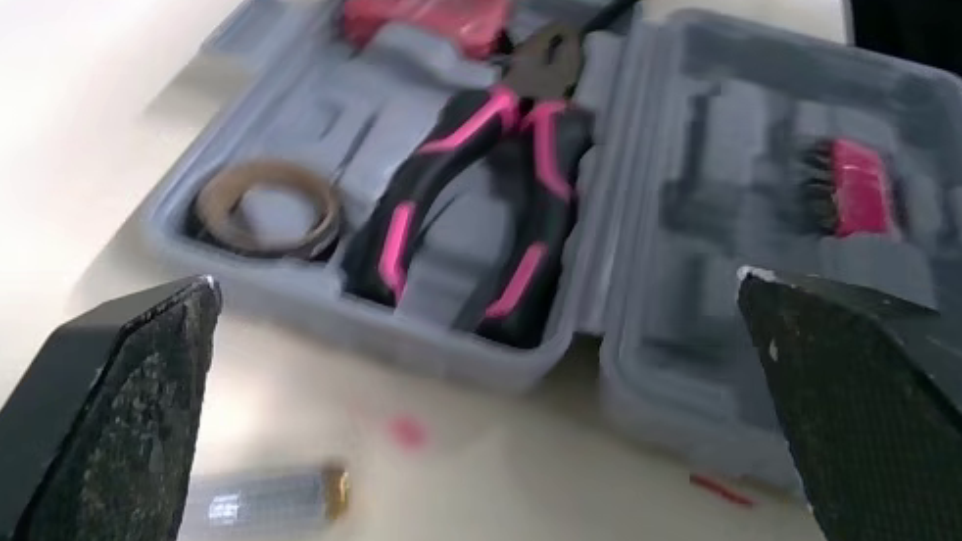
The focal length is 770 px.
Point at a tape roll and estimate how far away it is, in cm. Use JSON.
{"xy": [218, 200], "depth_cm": 21.6}
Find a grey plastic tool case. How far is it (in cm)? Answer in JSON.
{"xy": [710, 104], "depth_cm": 27.8}
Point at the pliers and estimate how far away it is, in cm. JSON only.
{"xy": [528, 112], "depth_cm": 26.7}
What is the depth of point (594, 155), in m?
0.248
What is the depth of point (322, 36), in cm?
28.2
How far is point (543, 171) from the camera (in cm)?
23.7
